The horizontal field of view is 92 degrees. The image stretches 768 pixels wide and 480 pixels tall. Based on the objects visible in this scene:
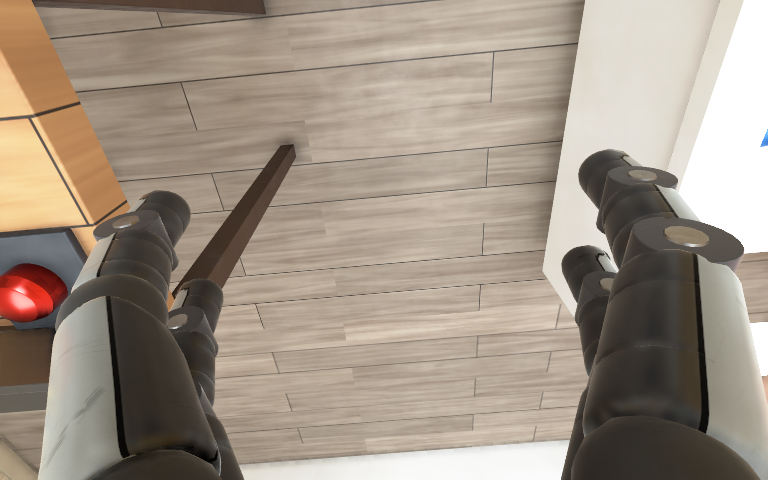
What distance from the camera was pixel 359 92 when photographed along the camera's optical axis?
1.039m

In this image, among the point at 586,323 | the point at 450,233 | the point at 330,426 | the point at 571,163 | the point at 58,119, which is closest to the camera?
the point at 586,323

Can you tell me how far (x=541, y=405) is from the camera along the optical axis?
1766 mm

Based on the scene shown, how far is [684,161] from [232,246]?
729 millimetres

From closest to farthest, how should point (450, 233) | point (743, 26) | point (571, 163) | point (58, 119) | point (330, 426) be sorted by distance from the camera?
point (58, 119) → point (743, 26) → point (571, 163) → point (450, 233) → point (330, 426)

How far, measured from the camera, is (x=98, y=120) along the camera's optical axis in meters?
1.058

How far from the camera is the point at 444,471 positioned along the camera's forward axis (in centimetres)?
183.1

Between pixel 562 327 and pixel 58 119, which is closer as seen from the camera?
pixel 58 119

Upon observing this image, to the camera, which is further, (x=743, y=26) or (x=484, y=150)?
(x=484, y=150)

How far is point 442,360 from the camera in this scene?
1592 mm

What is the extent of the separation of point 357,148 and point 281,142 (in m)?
0.225

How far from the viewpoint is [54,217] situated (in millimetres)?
312

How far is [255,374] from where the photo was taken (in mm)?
1605

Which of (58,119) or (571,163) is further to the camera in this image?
(571,163)

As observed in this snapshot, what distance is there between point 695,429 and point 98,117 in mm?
1367

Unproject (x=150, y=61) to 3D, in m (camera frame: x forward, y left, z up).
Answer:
(0.986, 0.617, 0.472)

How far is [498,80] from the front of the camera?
1033 millimetres

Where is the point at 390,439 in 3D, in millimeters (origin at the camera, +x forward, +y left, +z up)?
(1871, -33, -1001)

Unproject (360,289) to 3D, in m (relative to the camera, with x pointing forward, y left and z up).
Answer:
(1.388, 0.087, -0.184)

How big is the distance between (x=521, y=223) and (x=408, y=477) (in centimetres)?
138.2

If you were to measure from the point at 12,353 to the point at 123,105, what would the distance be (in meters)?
0.938

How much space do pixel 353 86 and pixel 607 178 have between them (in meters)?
1.024

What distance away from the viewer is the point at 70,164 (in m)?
0.297
